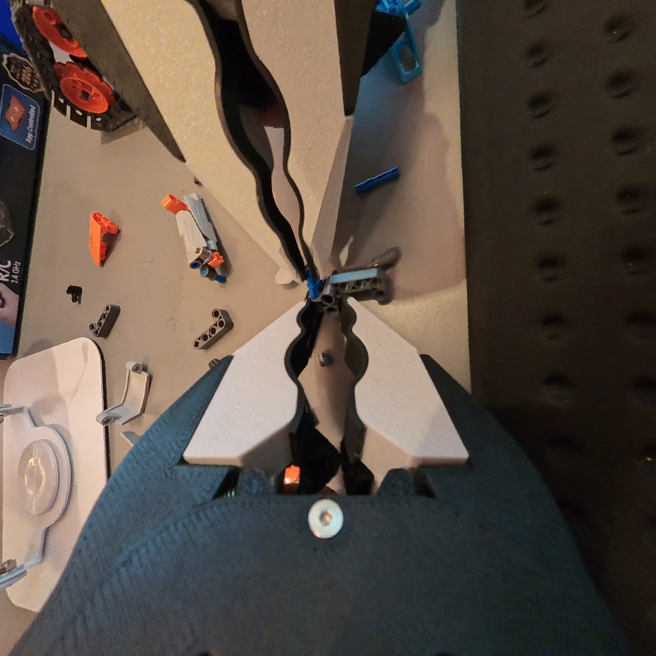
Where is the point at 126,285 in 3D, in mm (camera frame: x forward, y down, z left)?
(232, -36, 169)

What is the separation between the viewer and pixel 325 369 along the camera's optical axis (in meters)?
0.16

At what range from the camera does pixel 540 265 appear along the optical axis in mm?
104

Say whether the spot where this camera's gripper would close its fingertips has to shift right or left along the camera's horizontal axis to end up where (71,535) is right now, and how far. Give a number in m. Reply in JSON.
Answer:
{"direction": "left", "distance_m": 0.214}

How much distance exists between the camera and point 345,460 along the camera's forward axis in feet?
0.48

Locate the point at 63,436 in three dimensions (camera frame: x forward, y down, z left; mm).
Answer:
(244, 96, 235)

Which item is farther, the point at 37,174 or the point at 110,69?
the point at 37,174

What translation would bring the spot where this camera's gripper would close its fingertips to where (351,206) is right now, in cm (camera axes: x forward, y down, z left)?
(0.7, -5.4, -1.3)

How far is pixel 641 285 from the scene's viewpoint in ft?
0.30

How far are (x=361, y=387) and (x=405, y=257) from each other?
8.9 centimetres

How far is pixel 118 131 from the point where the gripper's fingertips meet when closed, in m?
0.27

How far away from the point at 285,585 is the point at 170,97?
12.7 cm

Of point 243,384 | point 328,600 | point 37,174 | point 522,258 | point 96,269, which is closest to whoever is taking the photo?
point 328,600

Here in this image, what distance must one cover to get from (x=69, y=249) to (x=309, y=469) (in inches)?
12.27

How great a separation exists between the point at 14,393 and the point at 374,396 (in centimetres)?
39.5

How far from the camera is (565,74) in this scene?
0.10m

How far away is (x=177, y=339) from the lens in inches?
8.04

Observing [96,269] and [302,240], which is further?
[96,269]

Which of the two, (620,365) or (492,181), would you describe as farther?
(492,181)

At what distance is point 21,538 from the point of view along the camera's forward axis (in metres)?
0.26

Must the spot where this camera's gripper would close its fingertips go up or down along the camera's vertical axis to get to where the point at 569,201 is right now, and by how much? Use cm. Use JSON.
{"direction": "up", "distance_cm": 3.1}

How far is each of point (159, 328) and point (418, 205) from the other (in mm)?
201

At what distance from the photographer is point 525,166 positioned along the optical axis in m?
0.11

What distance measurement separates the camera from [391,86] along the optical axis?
0.15 meters

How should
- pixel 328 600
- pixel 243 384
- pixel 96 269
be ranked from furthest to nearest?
pixel 96 269 > pixel 243 384 > pixel 328 600

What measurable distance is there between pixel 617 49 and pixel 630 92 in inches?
0.71

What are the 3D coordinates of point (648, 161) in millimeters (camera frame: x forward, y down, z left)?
(94, -57, -109)
